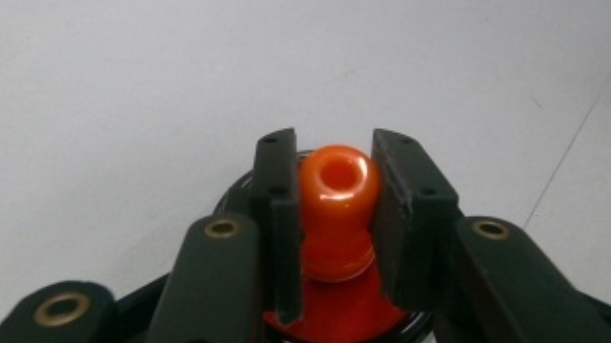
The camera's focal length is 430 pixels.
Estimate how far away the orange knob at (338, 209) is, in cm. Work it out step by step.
True size ≈ 3.2 cm
Opposite edges: (338, 147), (338, 279)
Size in the image = 279 - 147 = 132 px
Distance from the camera = focal length × true size / size in the image = 430 × 3.2 / 132 = 10.4 cm
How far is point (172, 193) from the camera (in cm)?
13.7
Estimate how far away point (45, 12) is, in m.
0.18
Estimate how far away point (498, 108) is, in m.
0.17
